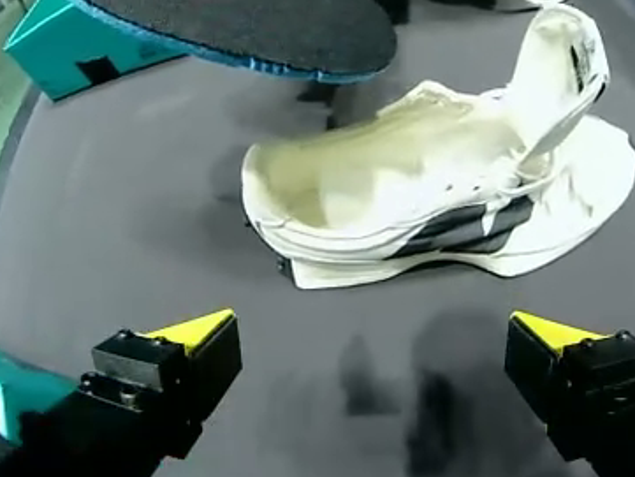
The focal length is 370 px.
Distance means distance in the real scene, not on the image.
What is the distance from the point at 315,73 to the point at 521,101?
0.426 feet

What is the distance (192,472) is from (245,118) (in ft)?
1.093

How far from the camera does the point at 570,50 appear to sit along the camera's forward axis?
0.133m

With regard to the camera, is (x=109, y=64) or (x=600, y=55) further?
(x=109, y=64)

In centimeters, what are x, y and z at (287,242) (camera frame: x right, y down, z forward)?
(-1.8, 0.2, 22.2)

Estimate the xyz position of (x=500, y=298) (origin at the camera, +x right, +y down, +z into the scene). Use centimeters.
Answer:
(13.1, 4.7, 24.7)

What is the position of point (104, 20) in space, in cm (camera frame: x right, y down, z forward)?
(-7.2, -6.4, 9.0)

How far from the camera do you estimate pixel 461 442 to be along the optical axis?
222mm

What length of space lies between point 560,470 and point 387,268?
208mm

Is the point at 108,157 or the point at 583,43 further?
the point at 108,157

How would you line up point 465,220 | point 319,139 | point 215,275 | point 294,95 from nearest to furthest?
point 465,220
point 319,139
point 215,275
point 294,95

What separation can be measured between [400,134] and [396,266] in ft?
0.307

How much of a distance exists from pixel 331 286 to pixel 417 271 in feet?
0.212

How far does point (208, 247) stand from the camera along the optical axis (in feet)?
1.049

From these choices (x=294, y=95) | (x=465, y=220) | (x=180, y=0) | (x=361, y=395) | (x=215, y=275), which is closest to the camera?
(x=180, y=0)

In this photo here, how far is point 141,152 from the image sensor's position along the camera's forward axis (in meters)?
0.380

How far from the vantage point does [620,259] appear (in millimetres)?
226

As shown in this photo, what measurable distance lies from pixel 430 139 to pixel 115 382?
0.209 metres

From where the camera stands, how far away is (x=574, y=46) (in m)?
0.129

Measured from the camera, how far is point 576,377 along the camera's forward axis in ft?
0.212

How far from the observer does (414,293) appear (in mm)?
265

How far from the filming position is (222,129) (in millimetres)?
360

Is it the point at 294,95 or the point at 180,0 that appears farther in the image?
the point at 294,95
